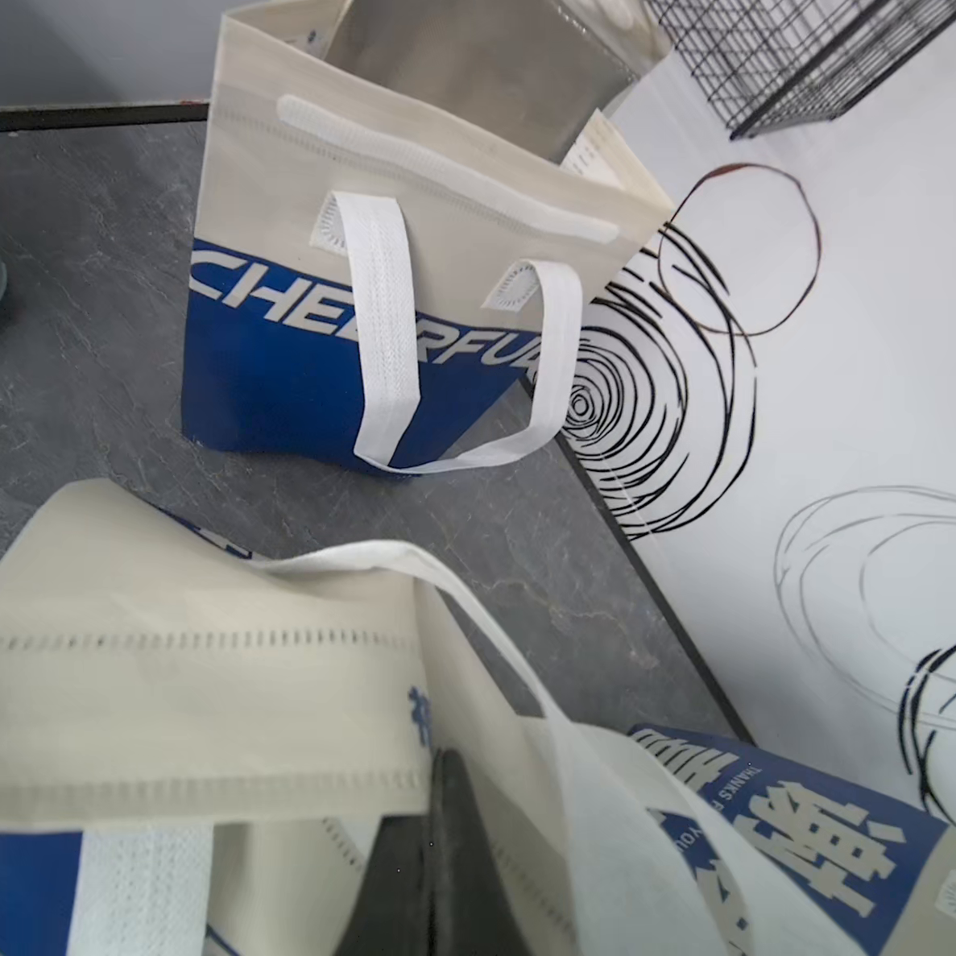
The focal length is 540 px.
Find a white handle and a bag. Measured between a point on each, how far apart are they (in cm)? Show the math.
White handle: pixel (373, 216), depth ≈ 20.7 cm
Bag: pixel (405, 256), depth ≈ 21.2 cm
Gap across the image ≈ 1.7 cm
Depth gap = 21.2 - 20.7 = 0.5 cm
Distance = sqrt(gap across the image^2 + depth gap^2) = sqrt(1.7^2 + 0.5^2) = 1.8 cm
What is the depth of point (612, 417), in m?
0.55
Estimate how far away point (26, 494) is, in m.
0.33
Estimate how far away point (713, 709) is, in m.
0.52
